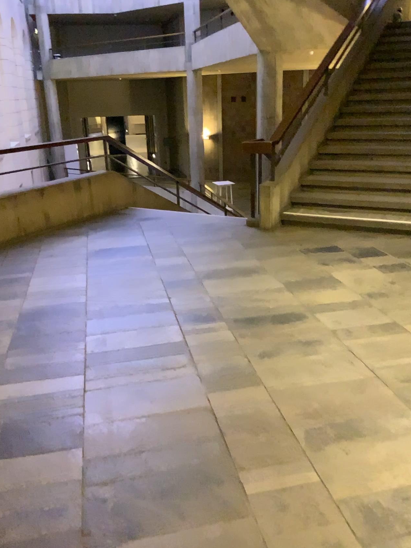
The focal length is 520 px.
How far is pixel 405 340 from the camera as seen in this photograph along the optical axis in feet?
10.1

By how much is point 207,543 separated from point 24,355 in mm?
1738

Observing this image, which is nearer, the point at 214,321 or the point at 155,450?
the point at 155,450

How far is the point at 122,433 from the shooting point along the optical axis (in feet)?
7.64

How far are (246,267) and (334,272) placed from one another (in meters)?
0.73

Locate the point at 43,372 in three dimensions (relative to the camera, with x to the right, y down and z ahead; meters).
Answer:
(-0.89, 0.54, 2.85)

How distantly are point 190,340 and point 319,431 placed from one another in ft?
3.62

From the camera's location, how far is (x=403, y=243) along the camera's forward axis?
4957 millimetres

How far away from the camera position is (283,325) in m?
3.33

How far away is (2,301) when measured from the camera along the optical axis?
3860 mm

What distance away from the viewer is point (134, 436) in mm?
2311

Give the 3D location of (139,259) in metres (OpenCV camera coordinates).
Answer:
(-0.61, -0.13, 4.73)

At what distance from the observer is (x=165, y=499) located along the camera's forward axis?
1.94 meters

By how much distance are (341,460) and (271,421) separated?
38cm

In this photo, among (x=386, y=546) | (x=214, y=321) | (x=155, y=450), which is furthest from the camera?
(x=214, y=321)

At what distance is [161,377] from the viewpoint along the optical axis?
110 inches

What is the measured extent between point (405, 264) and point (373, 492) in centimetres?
277

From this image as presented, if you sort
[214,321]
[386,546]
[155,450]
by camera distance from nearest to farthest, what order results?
1. [386,546]
2. [155,450]
3. [214,321]

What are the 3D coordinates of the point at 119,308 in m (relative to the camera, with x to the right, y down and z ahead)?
(-0.61, 0.25, 3.67)

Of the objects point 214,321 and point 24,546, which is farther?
point 214,321

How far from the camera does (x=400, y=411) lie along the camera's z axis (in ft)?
7.93

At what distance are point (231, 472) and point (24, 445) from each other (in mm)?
917
